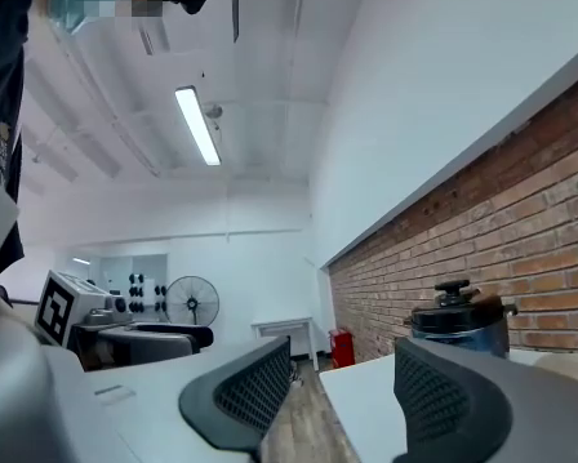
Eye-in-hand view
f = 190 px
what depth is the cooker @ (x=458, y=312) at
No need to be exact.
Somewhere near 0.29 m.
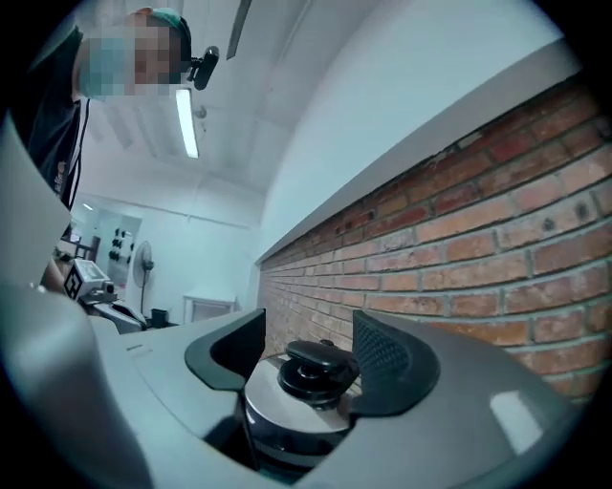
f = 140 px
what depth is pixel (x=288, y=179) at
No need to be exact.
Somewhere near 1.21 m.
